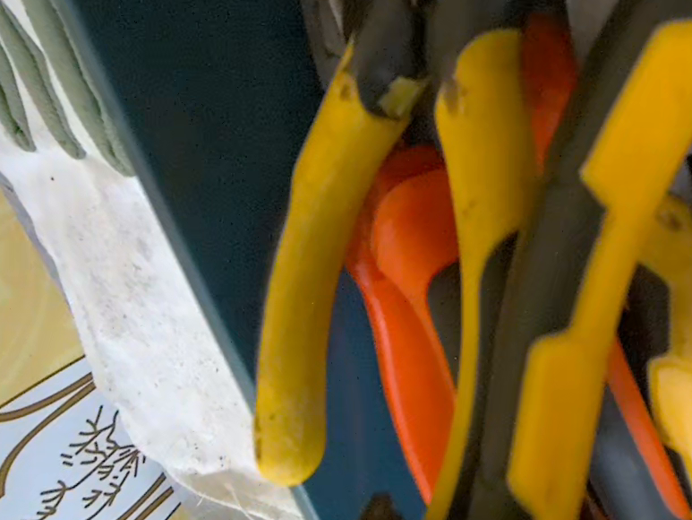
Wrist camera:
Q: Depth reading at the pliers located at (651, 134)? No need to be exact.
A: 0.06 m
Q: distance from camera to the point at (554, 411)? No need to be exact.
A: 0.07 m
Q: Guess how far the point at (148, 24) is from the lens. No need to be exact.
A: 0.12 m
Q: How far does the camera sit from the point at (87, 305)? No need to be exact.
A: 0.31 m
Q: Compared with the point at (567, 470), is the point at (387, 56) farther from the camera? Return a boolean.
A: True
Q: In terms of distance from the camera, does the point at (75, 94) exceed the point at (340, 0)? Return a boolean.
A: True
Q: Kindly provide the distance between the point at (554, 411) and the pliers located at (651, 134). No need to be exact.
A: 0.03 m
Q: How far apart are the point at (87, 305) and the point at (567, 470) in real space, point to point? No need to be exact.
A: 0.28 m
